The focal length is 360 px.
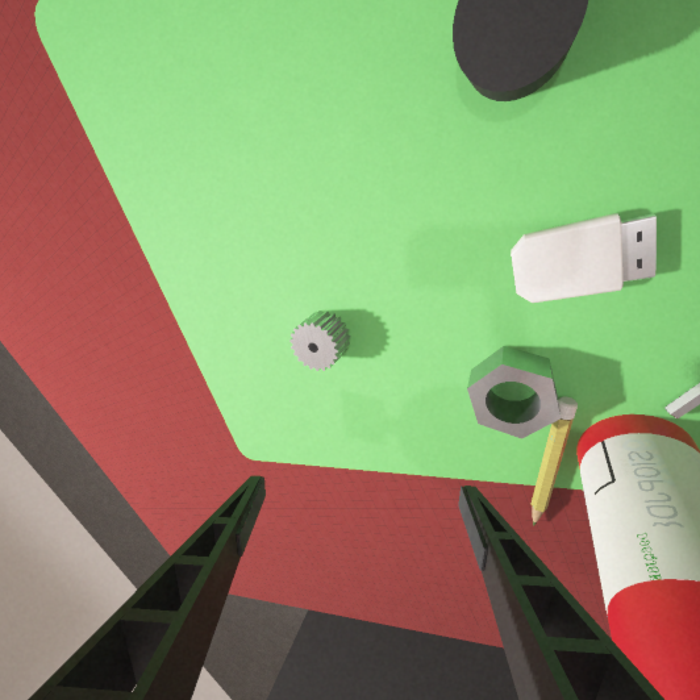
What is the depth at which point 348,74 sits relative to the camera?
0.16 metres

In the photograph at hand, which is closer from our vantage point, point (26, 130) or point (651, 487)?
point (651, 487)

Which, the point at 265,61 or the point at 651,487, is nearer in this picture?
the point at 651,487

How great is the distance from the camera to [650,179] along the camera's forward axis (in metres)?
0.14

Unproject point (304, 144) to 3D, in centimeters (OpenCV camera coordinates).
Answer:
(-2.3, -10.4, 18.0)

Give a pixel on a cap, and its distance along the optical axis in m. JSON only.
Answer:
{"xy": [516, 33], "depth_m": 0.111}

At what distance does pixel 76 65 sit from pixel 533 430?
331mm

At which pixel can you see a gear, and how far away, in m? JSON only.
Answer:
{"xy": [324, 336], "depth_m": 0.204}

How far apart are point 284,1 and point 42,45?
0.564ft

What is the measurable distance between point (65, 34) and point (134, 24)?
2.20 inches

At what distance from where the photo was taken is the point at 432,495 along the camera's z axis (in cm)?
25.9

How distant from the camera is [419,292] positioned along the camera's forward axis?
19.2 centimetres

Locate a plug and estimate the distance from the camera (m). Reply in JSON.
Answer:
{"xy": [584, 257], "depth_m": 0.149}

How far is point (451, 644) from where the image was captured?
56.1cm

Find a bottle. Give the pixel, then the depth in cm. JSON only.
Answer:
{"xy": [655, 551], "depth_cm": 12.2}

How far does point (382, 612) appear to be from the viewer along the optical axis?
35.9 cm

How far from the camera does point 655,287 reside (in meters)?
0.15

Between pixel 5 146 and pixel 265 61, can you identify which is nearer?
pixel 265 61

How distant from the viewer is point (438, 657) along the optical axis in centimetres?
55.3

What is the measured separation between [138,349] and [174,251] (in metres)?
0.12

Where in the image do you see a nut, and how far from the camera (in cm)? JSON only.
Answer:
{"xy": [509, 411], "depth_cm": 19.2}

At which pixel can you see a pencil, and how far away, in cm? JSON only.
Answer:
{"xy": [553, 457], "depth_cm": 19.6}

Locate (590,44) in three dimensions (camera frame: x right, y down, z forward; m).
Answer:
(0.085, -0.108, 0.126)
